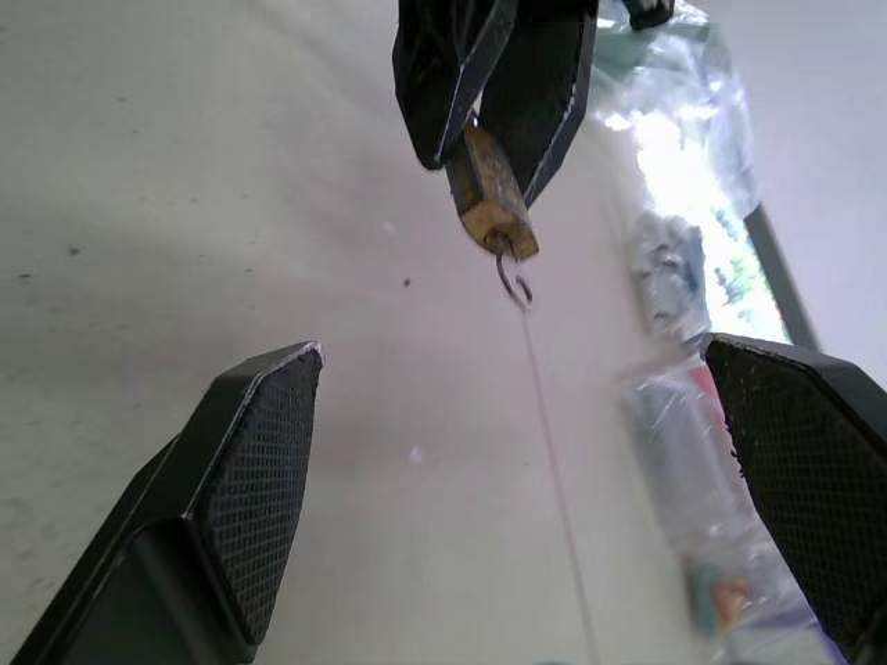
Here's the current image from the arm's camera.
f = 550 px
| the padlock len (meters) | 0.028 |
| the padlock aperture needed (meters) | 0.013 |
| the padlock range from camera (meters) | 0.108 |
